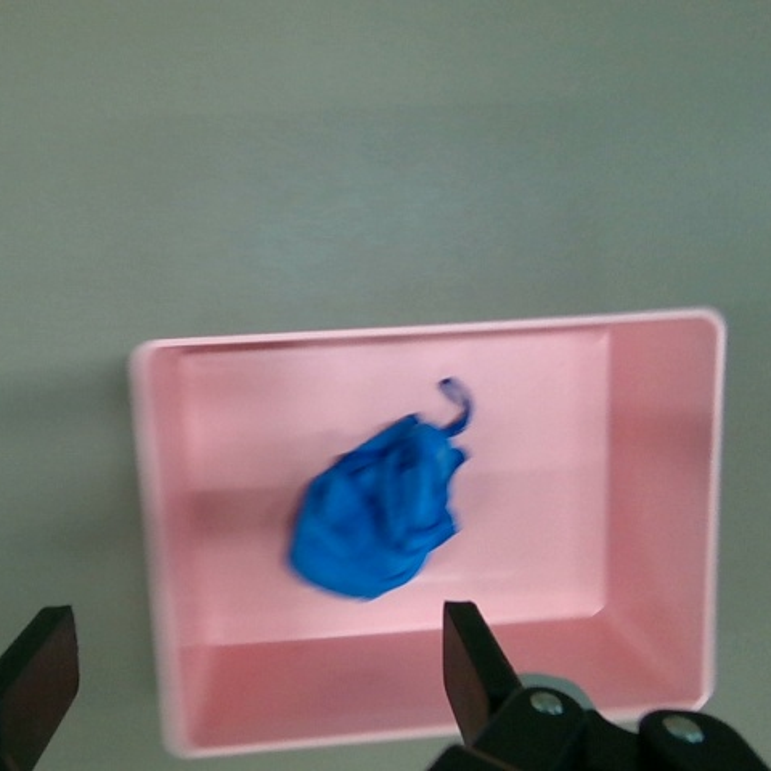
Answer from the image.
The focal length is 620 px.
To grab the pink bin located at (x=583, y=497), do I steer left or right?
For the pink bin located at (x=583, y=497), it's right.

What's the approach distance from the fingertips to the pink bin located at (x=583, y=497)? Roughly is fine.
0.28 m forward.

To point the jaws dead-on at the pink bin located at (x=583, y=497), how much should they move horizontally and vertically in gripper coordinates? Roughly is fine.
It's 0.22 m right and 0.05 m down.

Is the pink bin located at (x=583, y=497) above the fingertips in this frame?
Yes.

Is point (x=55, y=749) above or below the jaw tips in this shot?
In the shot, point (x=55, y=749) is below the jaw tips.

